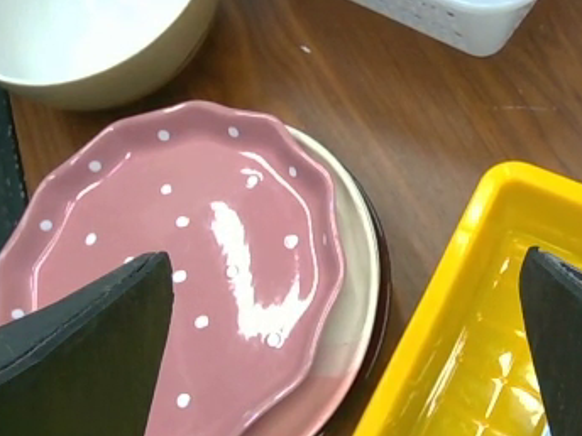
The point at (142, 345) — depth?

132 millimetres

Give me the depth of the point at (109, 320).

114 millimetres

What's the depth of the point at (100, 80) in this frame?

411 millimetres

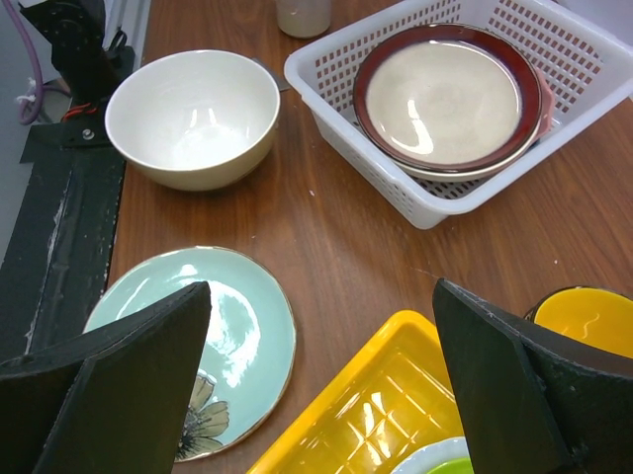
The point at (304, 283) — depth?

407 millimetres

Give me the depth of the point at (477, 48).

454 millimetres

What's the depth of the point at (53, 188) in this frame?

457 millimetres

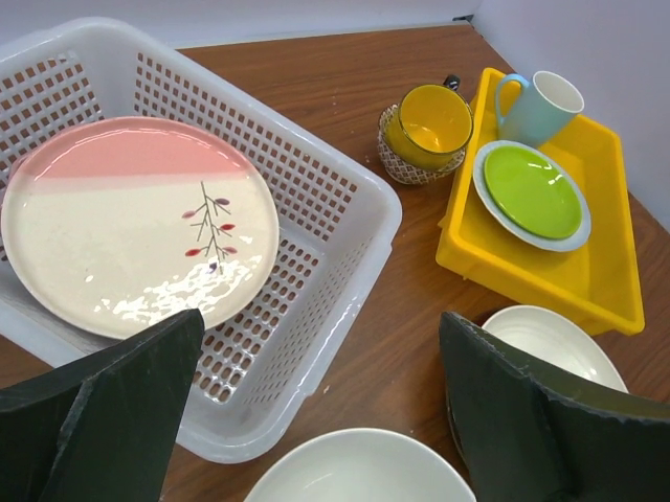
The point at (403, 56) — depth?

691 millimetres

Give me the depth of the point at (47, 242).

303 millimetres

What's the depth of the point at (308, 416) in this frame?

354 millimetres

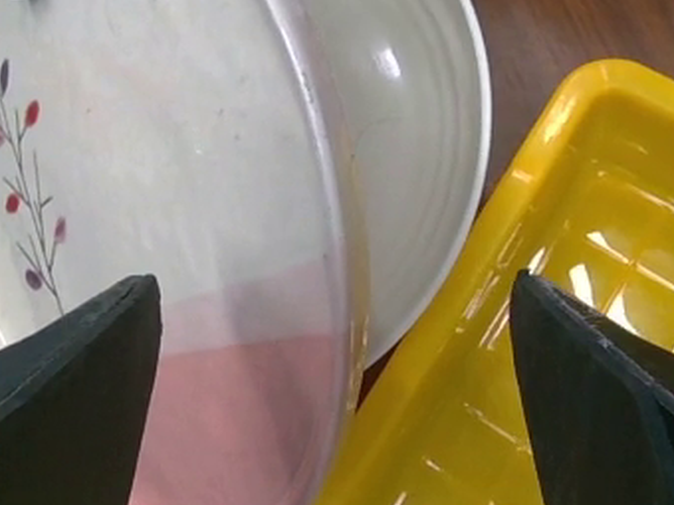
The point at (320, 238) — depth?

153 millimetres

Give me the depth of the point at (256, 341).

180 millimetres

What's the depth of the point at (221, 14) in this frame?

160 millimetres

